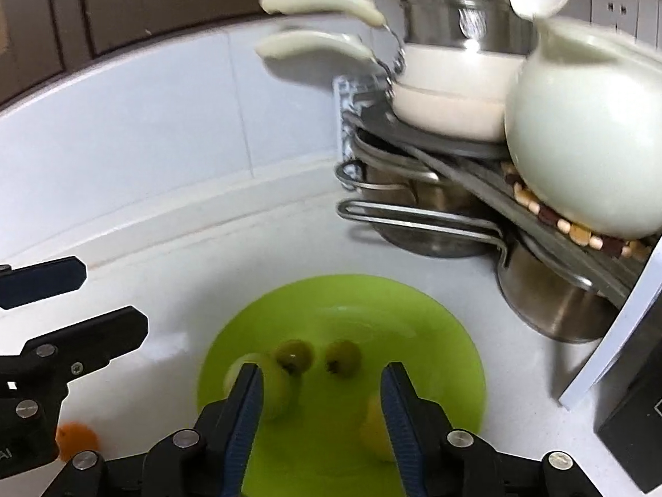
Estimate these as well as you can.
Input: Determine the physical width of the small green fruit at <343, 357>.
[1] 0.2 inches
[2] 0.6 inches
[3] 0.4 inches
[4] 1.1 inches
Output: 4
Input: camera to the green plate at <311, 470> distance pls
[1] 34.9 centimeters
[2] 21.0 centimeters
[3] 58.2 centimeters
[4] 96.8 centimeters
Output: 2
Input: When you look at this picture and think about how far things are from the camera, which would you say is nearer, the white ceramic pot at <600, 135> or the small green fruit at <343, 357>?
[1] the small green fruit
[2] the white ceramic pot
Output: 2
